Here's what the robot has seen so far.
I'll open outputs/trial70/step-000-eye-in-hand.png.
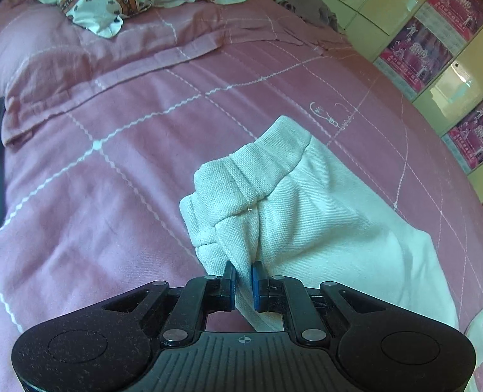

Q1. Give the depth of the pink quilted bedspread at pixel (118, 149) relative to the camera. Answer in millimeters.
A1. 190 mm.

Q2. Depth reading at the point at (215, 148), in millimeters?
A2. 234 mm.

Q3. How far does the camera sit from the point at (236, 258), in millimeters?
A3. 136 mm.

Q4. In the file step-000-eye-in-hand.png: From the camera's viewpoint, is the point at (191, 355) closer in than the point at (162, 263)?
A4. Yes.

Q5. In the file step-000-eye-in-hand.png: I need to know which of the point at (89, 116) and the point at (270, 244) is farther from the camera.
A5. The point at (89, 116).

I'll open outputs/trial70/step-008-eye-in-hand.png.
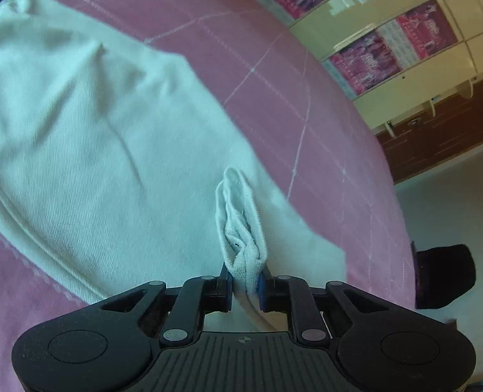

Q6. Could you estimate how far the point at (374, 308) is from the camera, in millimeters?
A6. 69 mm.

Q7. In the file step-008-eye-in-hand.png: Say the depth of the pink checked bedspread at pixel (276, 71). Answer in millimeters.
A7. 470 mm.

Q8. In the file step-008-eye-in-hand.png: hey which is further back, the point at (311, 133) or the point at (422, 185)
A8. The point at (422, 185).

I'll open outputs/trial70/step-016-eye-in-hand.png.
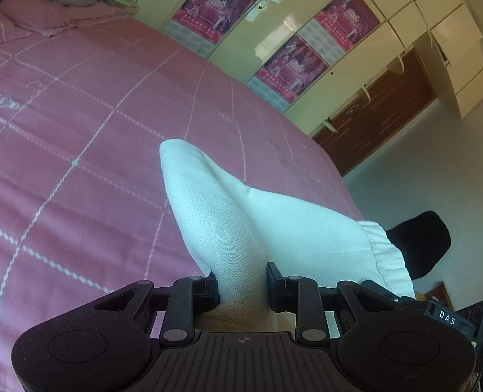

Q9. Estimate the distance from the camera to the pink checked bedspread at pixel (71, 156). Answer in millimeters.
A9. 261 mm.

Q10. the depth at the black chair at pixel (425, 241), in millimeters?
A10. 1737 mm.

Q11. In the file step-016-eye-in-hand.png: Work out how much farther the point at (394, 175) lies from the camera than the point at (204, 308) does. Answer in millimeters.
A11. 2424 mm.

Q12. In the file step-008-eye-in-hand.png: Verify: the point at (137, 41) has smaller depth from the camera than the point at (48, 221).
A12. No.

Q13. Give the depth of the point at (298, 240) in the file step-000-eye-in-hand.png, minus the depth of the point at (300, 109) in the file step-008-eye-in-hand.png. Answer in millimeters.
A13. -290 mm.

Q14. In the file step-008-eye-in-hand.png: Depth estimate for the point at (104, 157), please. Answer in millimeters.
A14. 157 mm.

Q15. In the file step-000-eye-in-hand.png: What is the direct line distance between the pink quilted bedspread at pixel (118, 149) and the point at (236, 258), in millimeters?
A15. 144 mm.

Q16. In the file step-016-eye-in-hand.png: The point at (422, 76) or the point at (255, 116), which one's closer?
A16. The point at (255, 116).

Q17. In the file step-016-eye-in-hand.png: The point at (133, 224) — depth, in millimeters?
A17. 276 mm.

